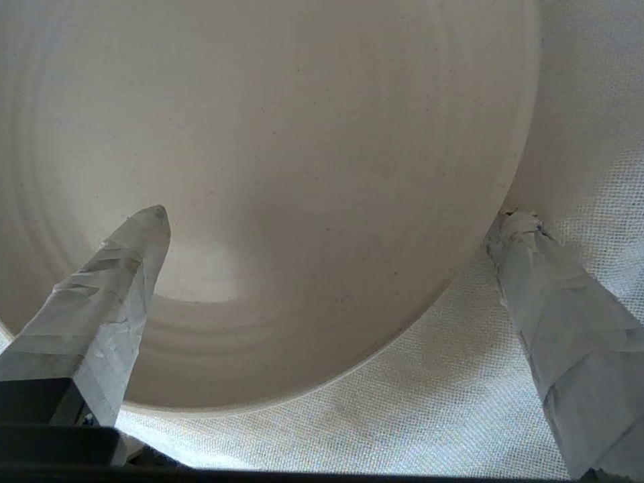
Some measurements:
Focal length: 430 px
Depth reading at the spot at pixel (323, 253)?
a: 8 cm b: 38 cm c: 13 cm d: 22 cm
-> c
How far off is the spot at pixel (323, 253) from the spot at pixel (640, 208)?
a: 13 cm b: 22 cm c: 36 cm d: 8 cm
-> d
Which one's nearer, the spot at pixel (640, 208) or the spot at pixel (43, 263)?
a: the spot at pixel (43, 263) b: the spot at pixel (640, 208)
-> b
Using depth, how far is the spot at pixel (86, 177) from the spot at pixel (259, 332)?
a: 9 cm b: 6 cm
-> a
